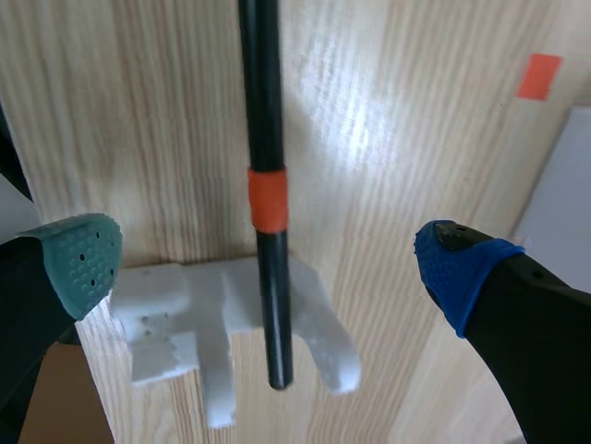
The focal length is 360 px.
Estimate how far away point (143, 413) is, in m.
0.20
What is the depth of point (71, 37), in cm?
10.1
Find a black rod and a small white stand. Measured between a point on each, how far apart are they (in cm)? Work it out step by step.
Black rod: pixel (262, 139), depth ≈ 10.7 cm
Small white stand: pixel (212, 319), depth ≈ 13.6 cm
Difference in the image plane ≈ 6.5 cm
Depth difference = 13.6 - 10.7 = 2.9 cm
Distance = √(difference in the image plane² + depth difference²) = √(6.5² + 2.9²) = 7.1 cm
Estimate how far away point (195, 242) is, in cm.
14.9
